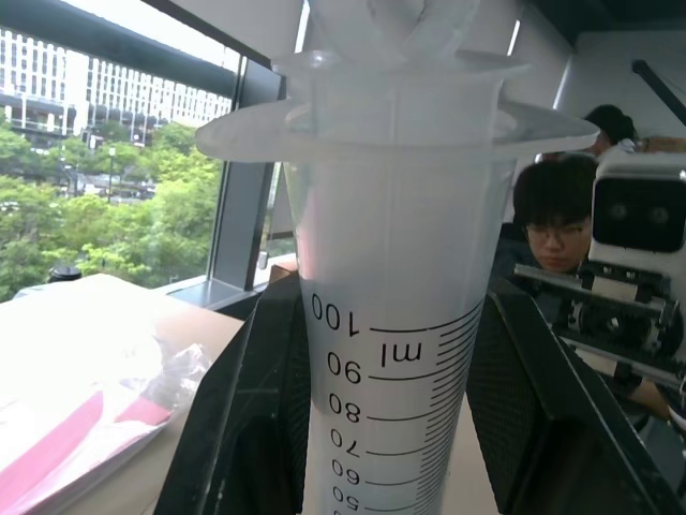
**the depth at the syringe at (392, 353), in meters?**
0.068 m

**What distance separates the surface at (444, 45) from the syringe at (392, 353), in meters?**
0.047 m

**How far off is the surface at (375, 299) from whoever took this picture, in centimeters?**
6.5 cm

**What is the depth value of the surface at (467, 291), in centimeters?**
6.7 cm

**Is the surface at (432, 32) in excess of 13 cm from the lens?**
no

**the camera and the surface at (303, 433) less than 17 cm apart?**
yes

